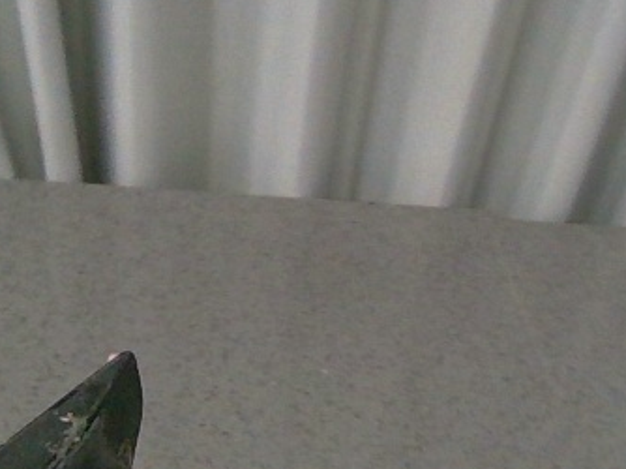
Between point (134, 299) and point (536, 231), the one that comes first in depth is point (134, 299).
From point (536, 231) to point (276, 166) it is 24.7cm.
Looking through the camera, point (426, 299) is about 57.7cm away.
The distance between the lens and point (327, 190) is 70.3cm.
As far as I can tell, point (276, 166) is 66.7cm from the camera.
